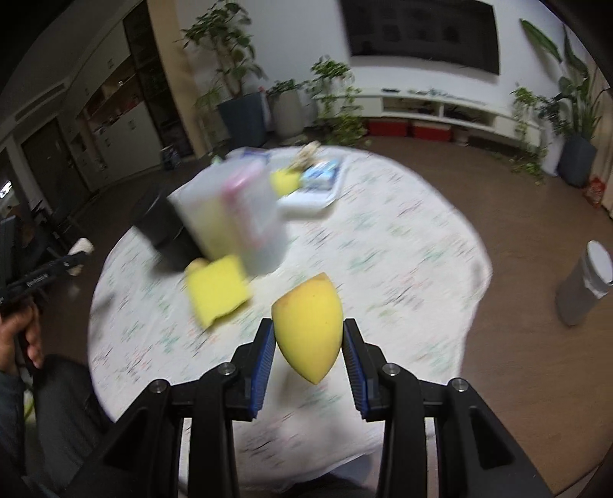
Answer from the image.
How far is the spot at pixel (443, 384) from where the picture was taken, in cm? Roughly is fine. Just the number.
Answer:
17
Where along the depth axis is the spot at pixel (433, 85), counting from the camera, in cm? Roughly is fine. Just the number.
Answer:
135
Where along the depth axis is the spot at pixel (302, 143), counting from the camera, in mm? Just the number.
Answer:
1759
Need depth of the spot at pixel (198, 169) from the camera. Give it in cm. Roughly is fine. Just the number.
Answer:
199
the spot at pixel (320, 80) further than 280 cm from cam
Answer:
No.
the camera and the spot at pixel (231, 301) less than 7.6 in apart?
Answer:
No.
